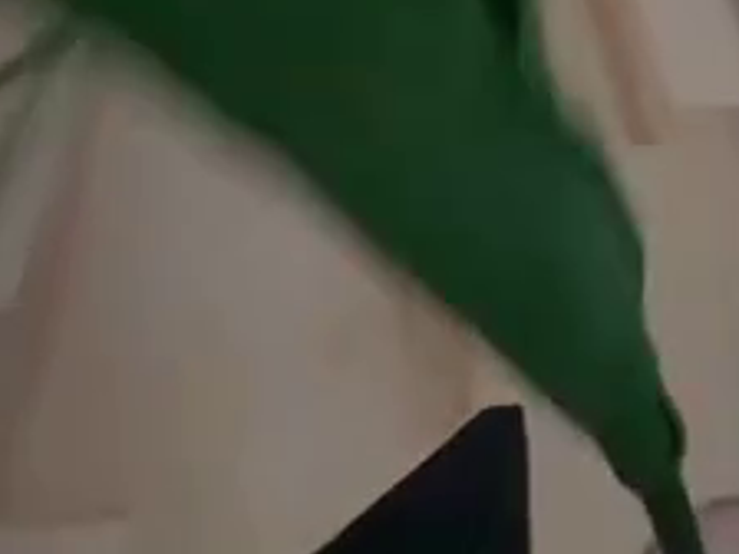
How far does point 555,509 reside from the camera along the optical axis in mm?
294

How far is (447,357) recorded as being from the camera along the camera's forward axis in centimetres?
33.4

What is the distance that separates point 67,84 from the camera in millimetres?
437

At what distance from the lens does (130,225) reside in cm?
38.1

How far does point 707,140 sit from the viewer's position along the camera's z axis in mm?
405

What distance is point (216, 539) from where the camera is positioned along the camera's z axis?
11.59 inches

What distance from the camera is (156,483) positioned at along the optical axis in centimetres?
30.8

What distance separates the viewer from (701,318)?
341 millimetres

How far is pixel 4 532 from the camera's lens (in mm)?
300

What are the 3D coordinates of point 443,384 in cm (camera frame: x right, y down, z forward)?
(2.3, 3.2, 32.7)

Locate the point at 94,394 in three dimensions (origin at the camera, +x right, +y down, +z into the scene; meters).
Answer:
(-0.078, 0.034, 0.330)

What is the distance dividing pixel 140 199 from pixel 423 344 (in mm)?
118

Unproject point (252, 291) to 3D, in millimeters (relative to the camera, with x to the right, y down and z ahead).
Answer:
(-36, 5, 356)
